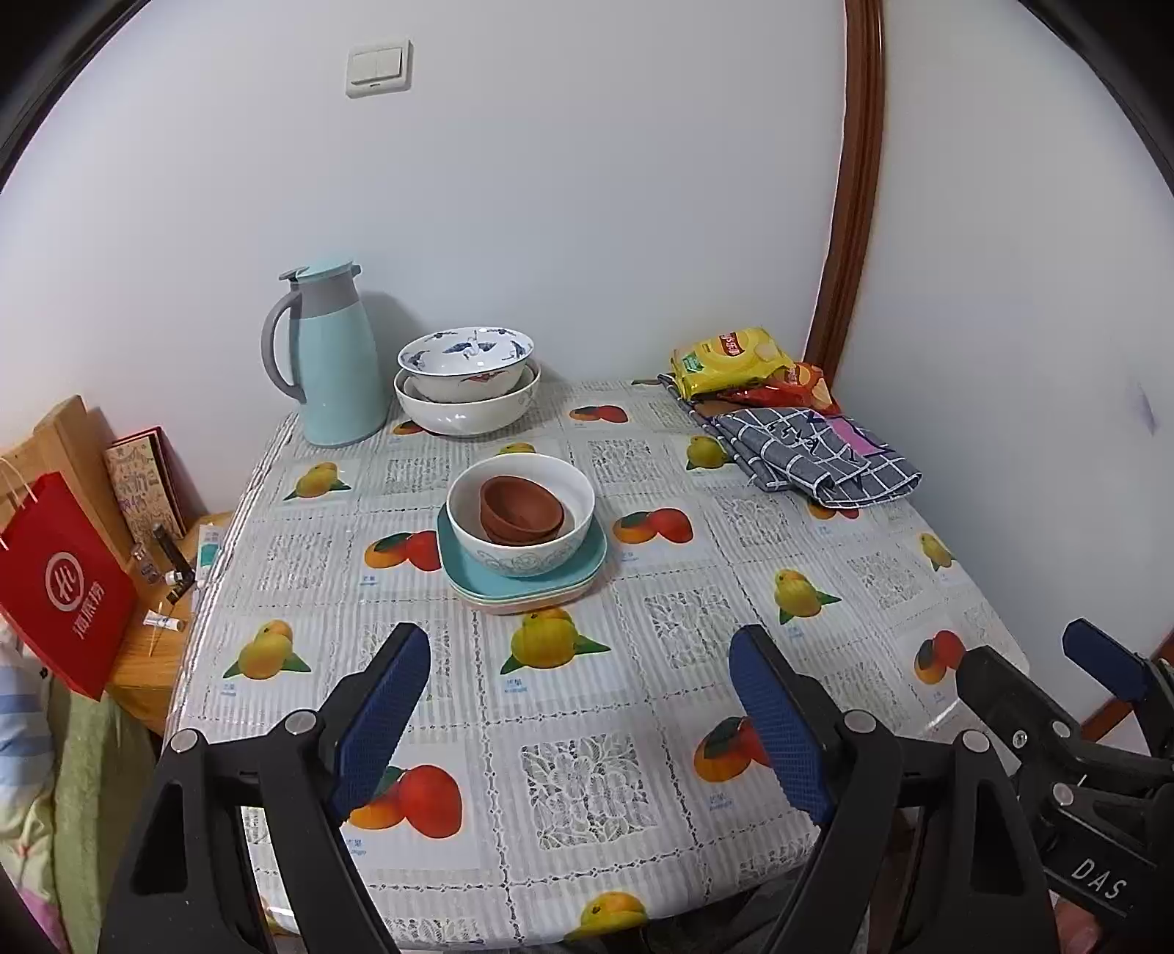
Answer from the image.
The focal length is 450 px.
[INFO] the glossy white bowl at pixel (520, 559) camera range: 33.7 centimeters
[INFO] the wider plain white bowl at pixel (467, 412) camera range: 50.8 centimeters
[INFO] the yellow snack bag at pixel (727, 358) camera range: 64.0 centimeters
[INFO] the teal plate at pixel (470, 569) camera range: 38.0 centimeters
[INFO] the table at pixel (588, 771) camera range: 27.2 centimeters
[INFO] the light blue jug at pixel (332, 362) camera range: 47.8 centimeters
